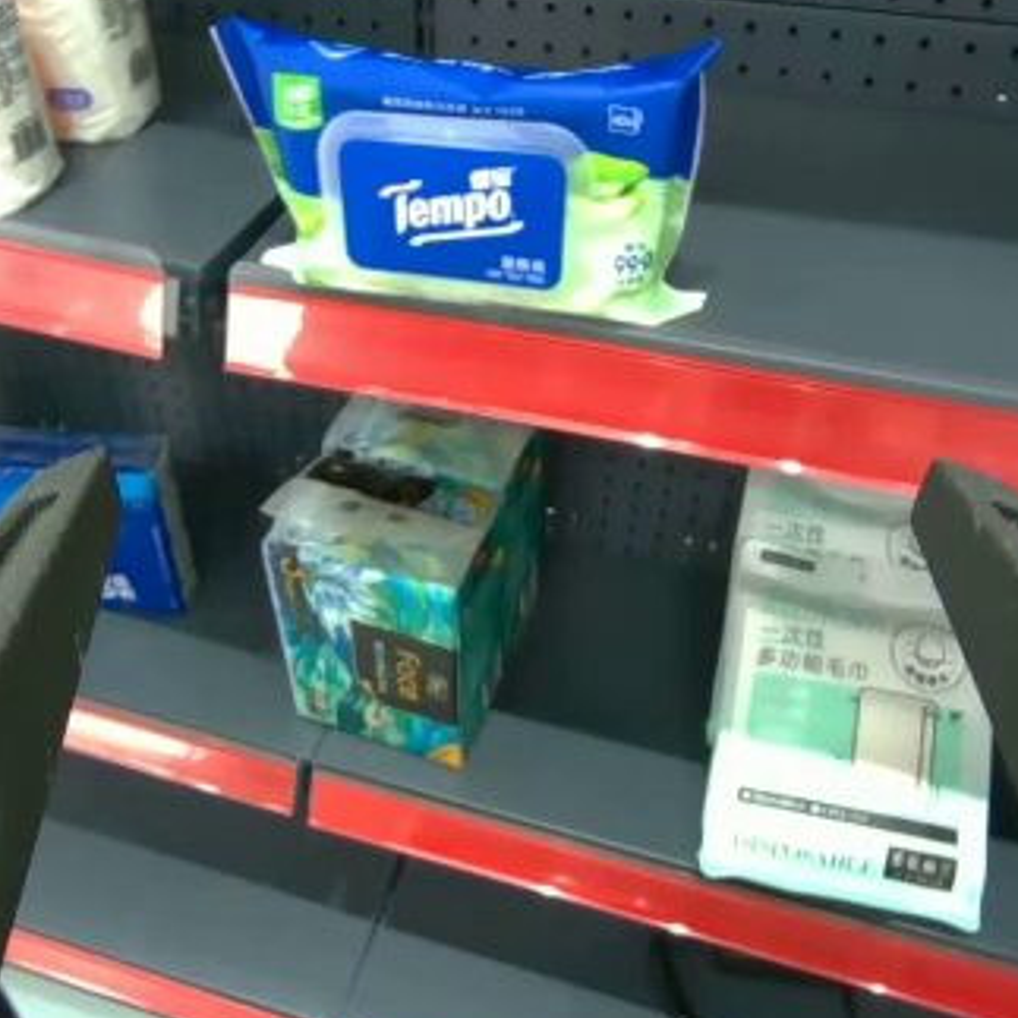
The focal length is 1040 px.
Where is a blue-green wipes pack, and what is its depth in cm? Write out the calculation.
Position in the image: (464, 171)
Edges: (270, 166), (692, 183)
Span in pixels = sqrt((692 - 270)^2 + (183 - 166)^2) = 422 px
Physical span: about 17.3 cm
Depth = focal length * physical span / span in pixels = 1040 * 17.3 / 422 = 42.6 cm
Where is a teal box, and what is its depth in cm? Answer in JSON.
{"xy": [398, 568], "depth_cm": 61.9}
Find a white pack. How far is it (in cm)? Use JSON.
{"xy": [849, 694], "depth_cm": 68.4}
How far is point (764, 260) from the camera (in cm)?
48.4
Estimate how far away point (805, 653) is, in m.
0.695
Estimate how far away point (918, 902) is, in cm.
64.6
